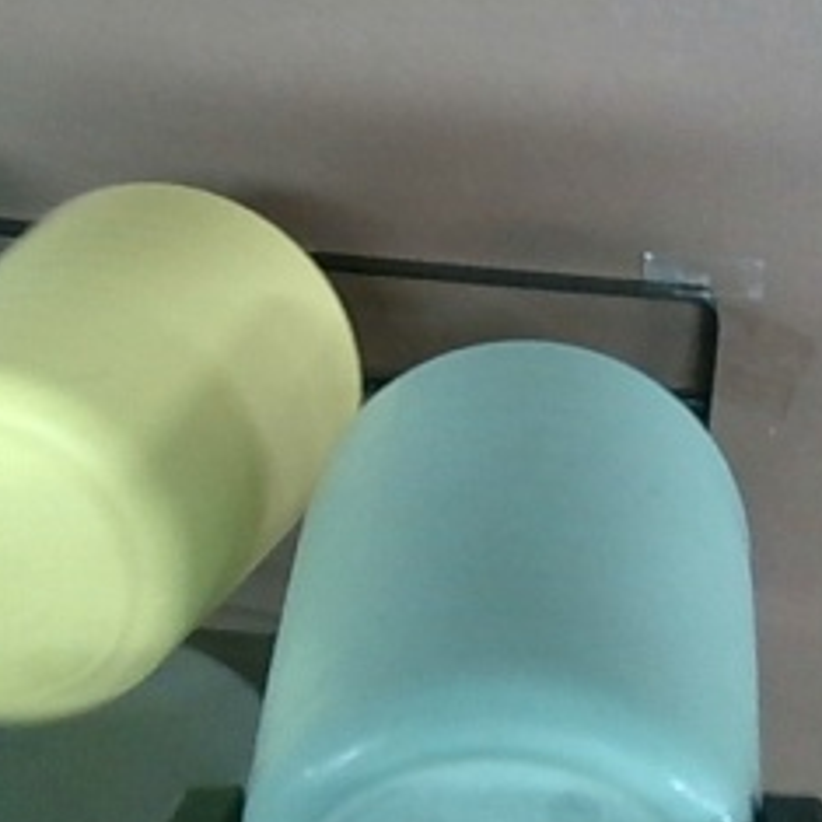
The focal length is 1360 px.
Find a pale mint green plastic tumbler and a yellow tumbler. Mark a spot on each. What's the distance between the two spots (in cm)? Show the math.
Pale mint green plastic tumbler: at (501, 781), depth: about 13.5 cm
Yellow tumbler: at (96, 442), depth: about 18.7 cm
Difference across the image: about 6.8 cm
Depth difference = 18.7 - 13.5 = 5.2 cm
Total distance = sqrt(difference across the image^2 + depth difference^2) = sqrt(6.8^2 + 5.2^2) = 8.6 cm
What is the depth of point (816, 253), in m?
0.336
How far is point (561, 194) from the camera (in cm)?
33.3
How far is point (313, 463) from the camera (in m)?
0.243
